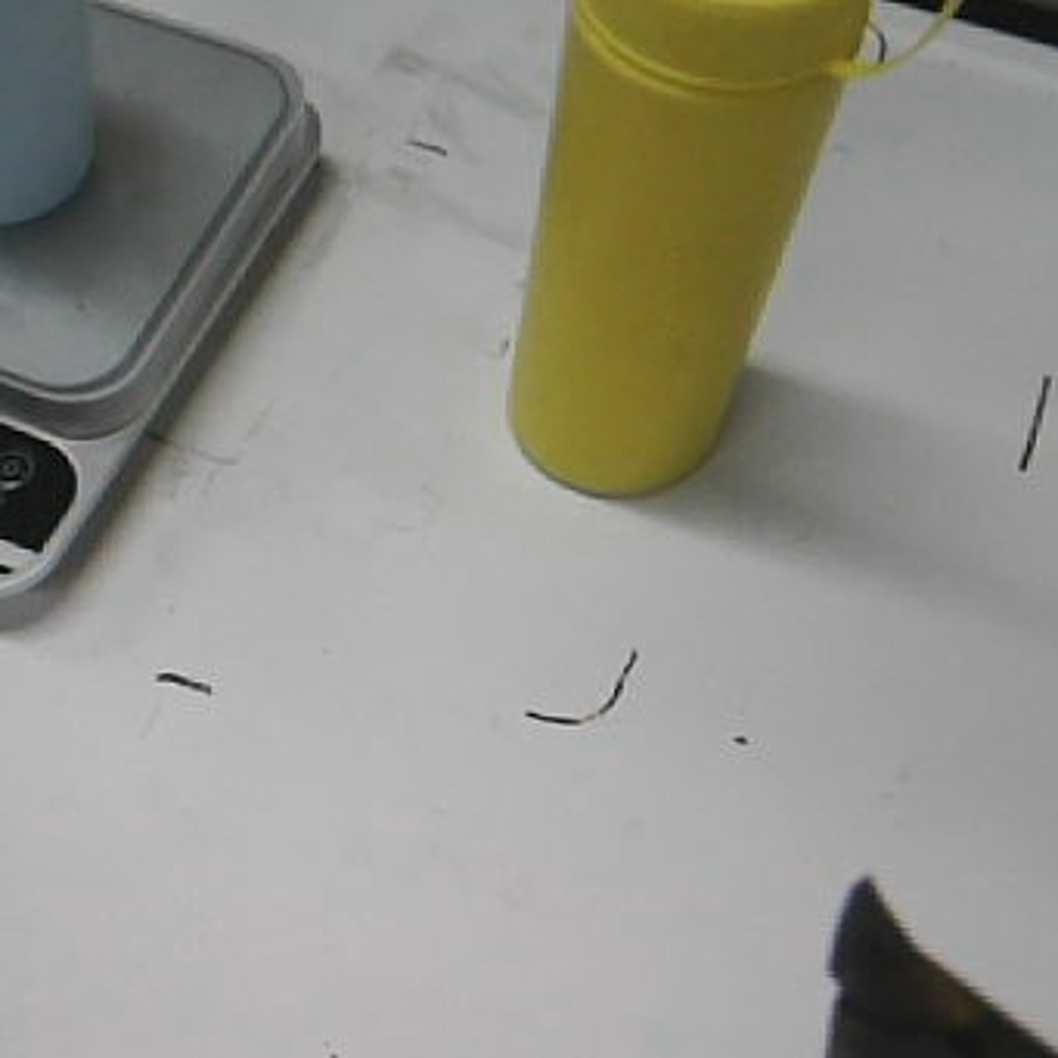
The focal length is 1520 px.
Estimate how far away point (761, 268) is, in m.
0.368
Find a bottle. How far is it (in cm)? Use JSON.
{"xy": [705, 66], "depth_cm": 30.7}
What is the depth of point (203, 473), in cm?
43.9
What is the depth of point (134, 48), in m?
0.469
